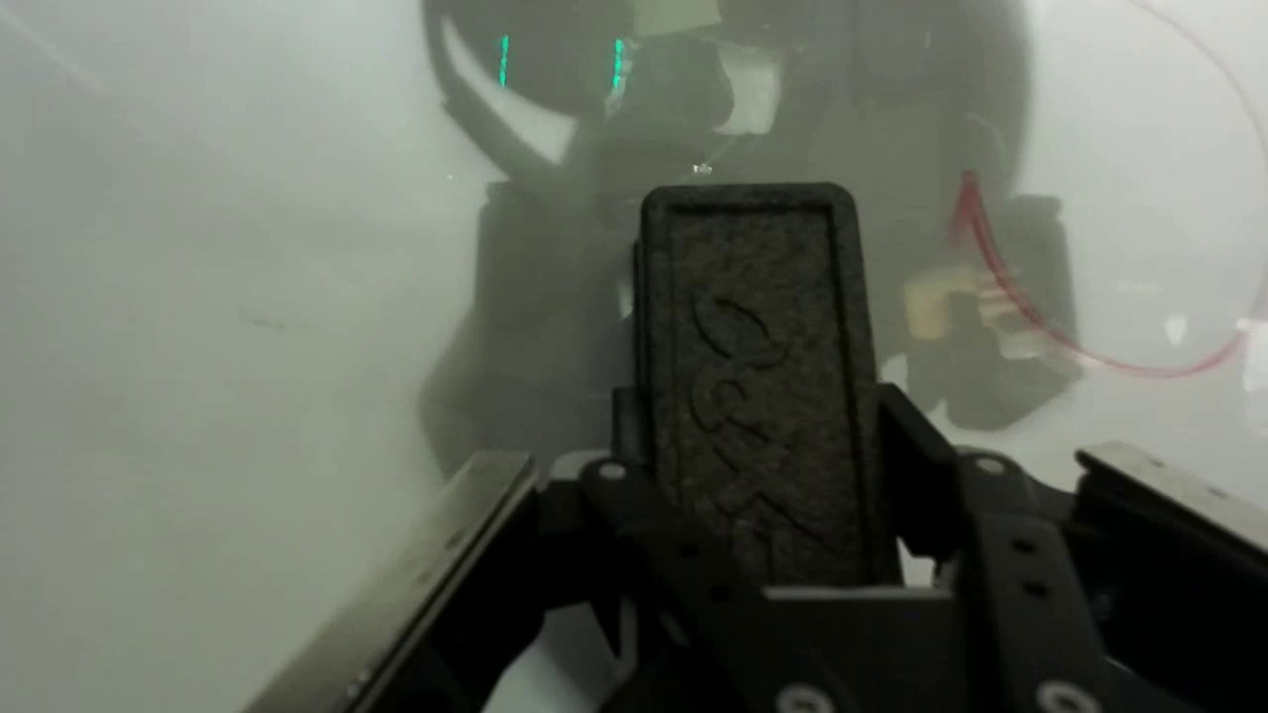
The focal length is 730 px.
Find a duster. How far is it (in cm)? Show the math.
Location: (764, 326)
Edges: (640, 402), (876, 374)
Apparent span = √((876 − 640)² + (402 − 374)²) = 238 px
Real span ≈ 5.1 cm
Distance from the camera = focal length × real span / apparent span = 730 × 5.1 / 238 = 15.6 cm
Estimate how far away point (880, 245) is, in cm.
20.3
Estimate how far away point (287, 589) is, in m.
0.176
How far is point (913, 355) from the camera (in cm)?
19.9
